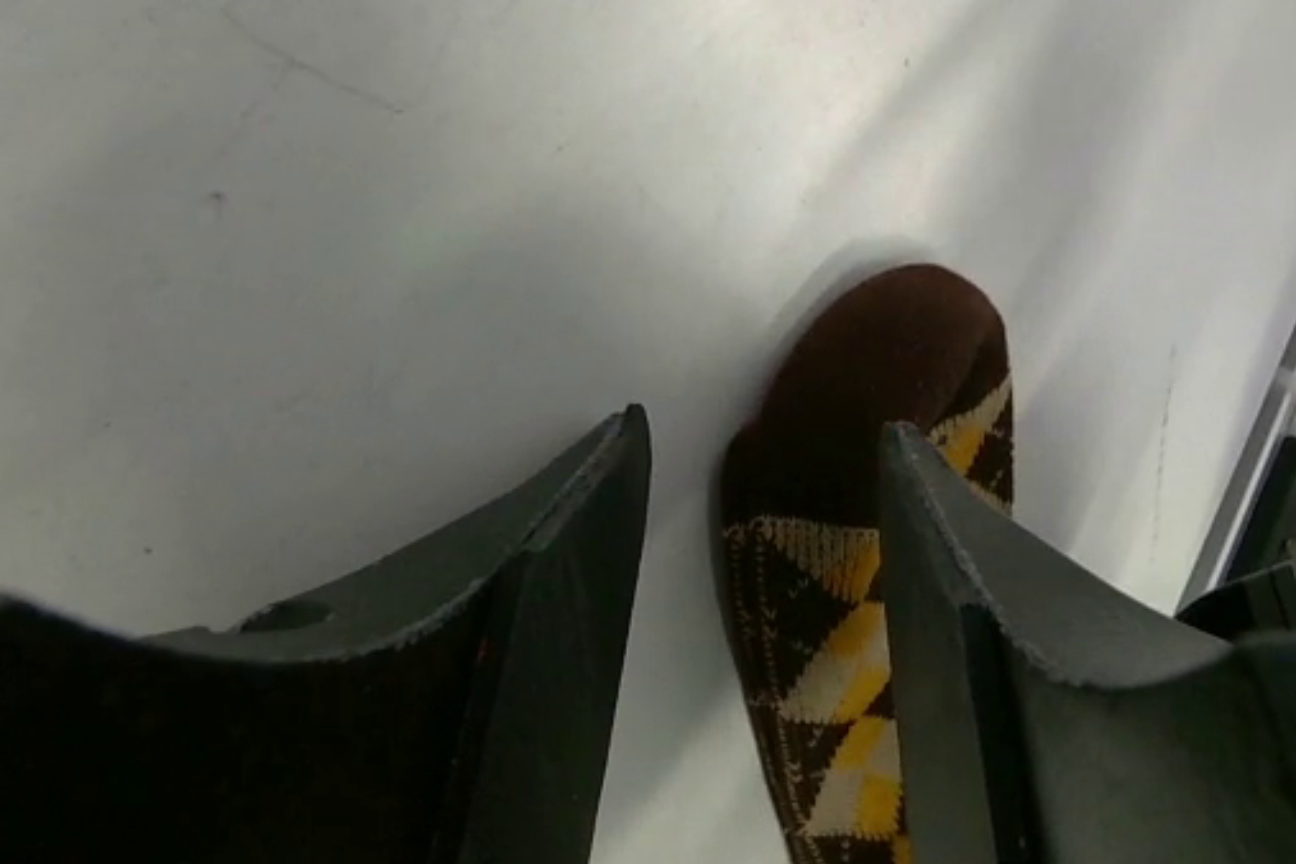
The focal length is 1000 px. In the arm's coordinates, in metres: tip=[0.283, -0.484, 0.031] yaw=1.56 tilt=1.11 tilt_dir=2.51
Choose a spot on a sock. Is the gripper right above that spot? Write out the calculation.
Sock: pixel (908, 346)
Where the gripper would land: (678, 426)
Error right in the image ~ 0.046 m
Error up in the image ~ 0.010 m
Image right, in the arm's axes = (cos(yaw), sin(yaw)) = (cos(1.56), sin(1.56)) = (0.011, 1.000)
Image up, in the arm's axes = (-sin(yaw), cos(yaw)) = (-1.000, 0.011)
Move = error right * image right + error up * image up = 0.046 * (0.011, 1.000) + 0.010 * (-1.000, 0.011) = (-0.009, 0.046) m
Goal = tip + move = (0.283, -0.484) + (-0.009, 0.046) = (0.274, -0.438) m
Distance to move = sqrt((-0.009)**2 + 0.046**2) = 0.047 m
Lined up (within 0.02 m)? 0.047 >= 0.02, so no
